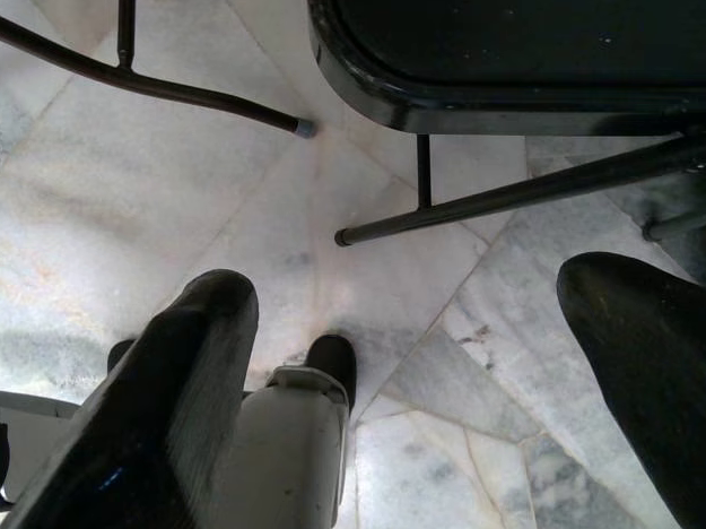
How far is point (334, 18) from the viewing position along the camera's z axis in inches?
8.92

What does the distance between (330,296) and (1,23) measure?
449 mm

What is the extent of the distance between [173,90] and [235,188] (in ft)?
0.51

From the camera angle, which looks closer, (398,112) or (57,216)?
(398,112)

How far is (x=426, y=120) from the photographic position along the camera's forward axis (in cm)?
22.9

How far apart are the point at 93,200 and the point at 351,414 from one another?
471mm

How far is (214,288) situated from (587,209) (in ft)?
2.13

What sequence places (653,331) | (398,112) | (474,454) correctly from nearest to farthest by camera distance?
(653,331), (398,112), (474,454)

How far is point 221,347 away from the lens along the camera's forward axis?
7.7cm

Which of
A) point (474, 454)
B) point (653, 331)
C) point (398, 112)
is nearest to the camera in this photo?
point (653, 331)

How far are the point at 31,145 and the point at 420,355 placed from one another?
63.0 cm

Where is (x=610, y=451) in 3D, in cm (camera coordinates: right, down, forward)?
(34.8, 25.3, 61.4)

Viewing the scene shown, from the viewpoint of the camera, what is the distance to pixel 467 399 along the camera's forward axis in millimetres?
622

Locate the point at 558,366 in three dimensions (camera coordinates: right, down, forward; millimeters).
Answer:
(280, 139, 620)

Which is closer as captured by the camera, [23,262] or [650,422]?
[650,422]

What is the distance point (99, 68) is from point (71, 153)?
8.32 inches

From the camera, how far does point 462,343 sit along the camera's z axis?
624mm

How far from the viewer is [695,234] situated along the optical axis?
0.62 meters

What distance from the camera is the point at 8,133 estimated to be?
2.159ft

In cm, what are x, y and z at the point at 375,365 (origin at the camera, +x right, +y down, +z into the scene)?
(3.1, 13.9, 62.6)

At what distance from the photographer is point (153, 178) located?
2.116ft

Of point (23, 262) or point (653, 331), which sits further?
point (23, 262)

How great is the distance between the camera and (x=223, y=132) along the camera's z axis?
2.113ft
